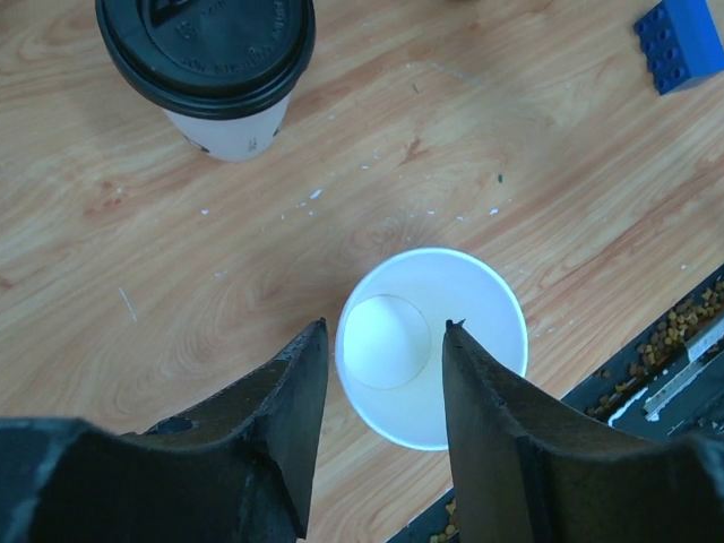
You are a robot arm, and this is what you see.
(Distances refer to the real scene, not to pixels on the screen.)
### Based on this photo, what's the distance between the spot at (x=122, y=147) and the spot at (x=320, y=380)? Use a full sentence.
The direct distance between the spot at (x=122, y=147) and the spot at (x=320, y=380) works out to 24.7 cm.

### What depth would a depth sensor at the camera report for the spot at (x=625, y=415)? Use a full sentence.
The camera is separated from the spot at (x=625, y=415) by 34.6 cm.

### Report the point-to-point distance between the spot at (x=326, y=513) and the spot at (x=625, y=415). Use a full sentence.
The segment joining the spot at (x=326, y=513) and the spot at (x=625, y=415) has a length of 22.4 cm.

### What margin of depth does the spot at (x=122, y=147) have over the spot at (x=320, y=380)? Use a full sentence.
The front-to-back separation from the spot at (x=320, y=380) back to the spot at (x=122, y=147) is 17.9 cm.

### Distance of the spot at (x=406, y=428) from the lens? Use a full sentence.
The distance from the camera to the spot at (x=406, y=428) is 22.5 cm.

